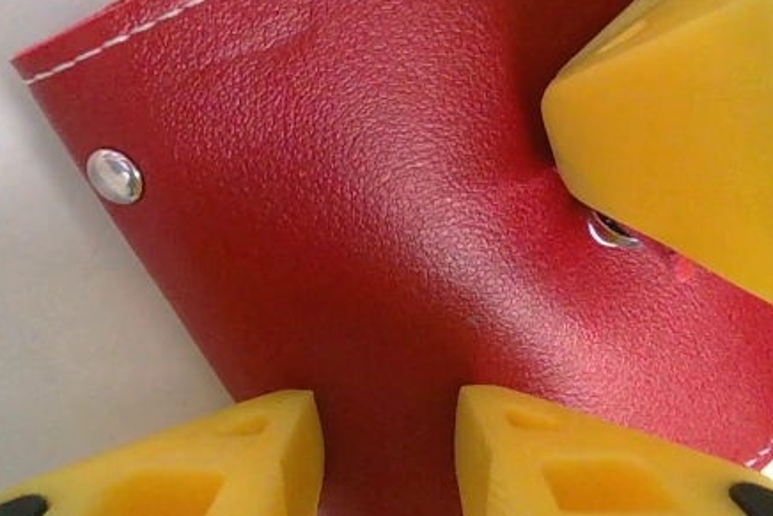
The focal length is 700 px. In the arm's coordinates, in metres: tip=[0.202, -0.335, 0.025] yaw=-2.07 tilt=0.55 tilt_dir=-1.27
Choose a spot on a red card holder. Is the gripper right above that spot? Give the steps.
Red card holder: pixel (357, 222)
Going straight down, the gripper lands at: (386, 418)
Error right in the picture ≈ -0.005 m
Error up in the picture ≈ 0.028 m
Picture right, in the arm's axes = (cos(yaw), sin(yaw)) = (cos(-2.07), sin(-2.07)) = (-0.479, -0.878)
Picture up, in the arm's axes = (-sin(yaw), cos(yaw)) = (0.878, -0.479)
Move = error right × picture right + error up × picture up = -0.005 × (-0.479, -0.878) + 0.028 × (0.878, -0.479) = (0.027, -0.009) m
Target = tip + move = (0.202, -0.335) + (0.027, -0.009) = (0.229, -0.344) m
Distance to move = √(0.027² + (-0.009)²) = 0.028 m
Lined up (within 0.02 m)? 0.028 ≥ 0.02, so no
